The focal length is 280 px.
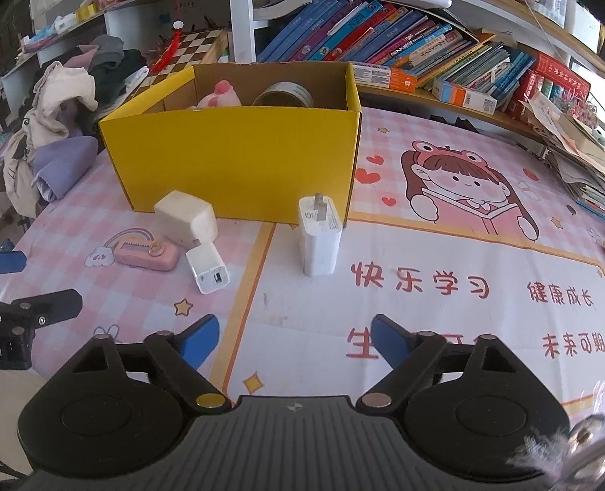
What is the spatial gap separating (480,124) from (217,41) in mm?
614

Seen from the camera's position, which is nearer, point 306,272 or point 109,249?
point 306,272

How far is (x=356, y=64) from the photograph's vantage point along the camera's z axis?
0.476 m

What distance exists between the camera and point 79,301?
14.0 cm

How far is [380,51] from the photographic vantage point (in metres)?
0.470

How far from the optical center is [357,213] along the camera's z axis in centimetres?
28.4

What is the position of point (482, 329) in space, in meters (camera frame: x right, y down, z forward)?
(0.160, 0.066, 0.193)

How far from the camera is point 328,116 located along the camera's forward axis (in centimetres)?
18.4

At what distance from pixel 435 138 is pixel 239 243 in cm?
38.8

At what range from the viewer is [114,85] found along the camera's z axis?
423 mm

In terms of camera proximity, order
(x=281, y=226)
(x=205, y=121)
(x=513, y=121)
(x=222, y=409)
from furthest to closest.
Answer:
(x=513, y=121) > (x=281, y=226) > (x=205, y=121) > (x=222, y=409)

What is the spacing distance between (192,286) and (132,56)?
0.624 m

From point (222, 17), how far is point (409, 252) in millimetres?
835

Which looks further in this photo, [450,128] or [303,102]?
[450,128]

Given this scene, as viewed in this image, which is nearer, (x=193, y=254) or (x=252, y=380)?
(x=252, y=380)

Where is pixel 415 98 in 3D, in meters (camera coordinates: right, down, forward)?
(0.251, -0.313, 0.476)

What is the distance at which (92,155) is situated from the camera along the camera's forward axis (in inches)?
13.84

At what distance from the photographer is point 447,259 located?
0.243 metres

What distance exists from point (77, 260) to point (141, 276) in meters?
0.100

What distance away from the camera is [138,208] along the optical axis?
0.285m

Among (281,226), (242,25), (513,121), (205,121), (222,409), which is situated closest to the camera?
(222,409)

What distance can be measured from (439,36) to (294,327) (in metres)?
0.629

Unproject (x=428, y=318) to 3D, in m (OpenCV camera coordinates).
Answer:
(0.109, 0.054, 0.204)
